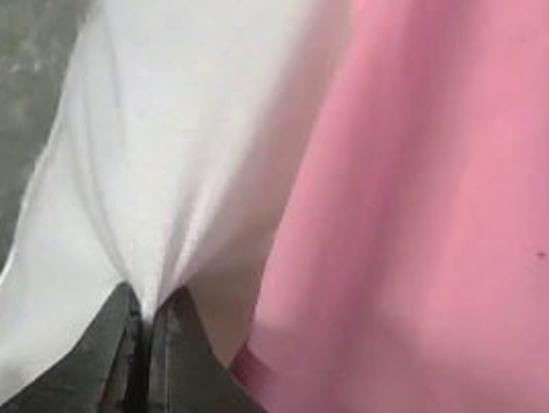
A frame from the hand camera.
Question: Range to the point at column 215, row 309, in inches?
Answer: Approximately 5.6 in

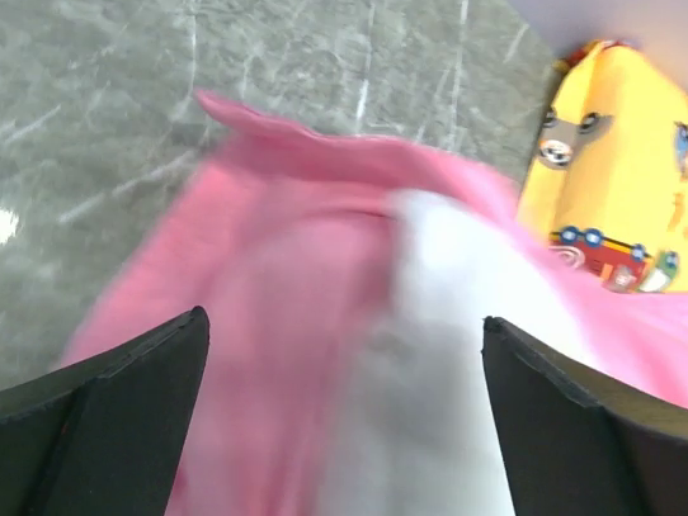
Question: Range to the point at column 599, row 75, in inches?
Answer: Approximately 19.1 in

